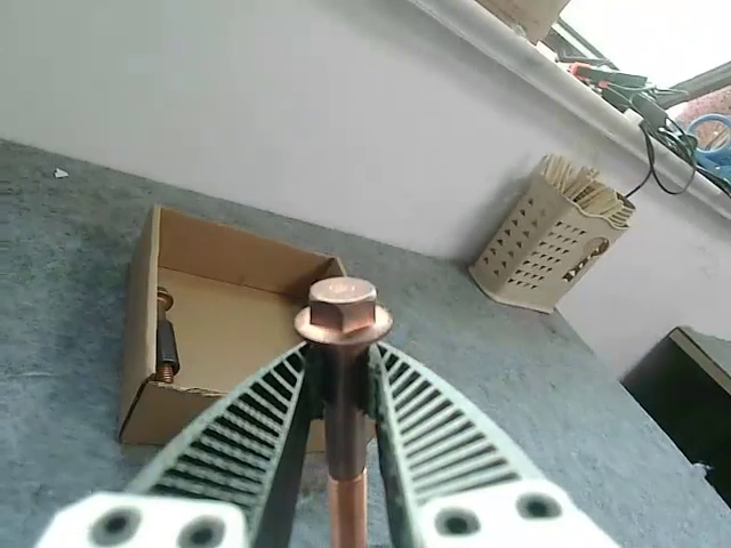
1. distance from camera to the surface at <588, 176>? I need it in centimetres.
Approximately 74.4 centimetres
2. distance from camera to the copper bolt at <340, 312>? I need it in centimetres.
Approximately 10.2 centimetres
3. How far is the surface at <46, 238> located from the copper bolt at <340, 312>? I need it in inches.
Approximately 13.2 inches
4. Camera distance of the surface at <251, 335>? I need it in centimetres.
Approximately 38.1 centimetres
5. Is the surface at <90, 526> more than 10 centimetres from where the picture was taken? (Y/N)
N
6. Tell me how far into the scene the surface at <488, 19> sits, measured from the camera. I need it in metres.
Approximately 0.503 metres
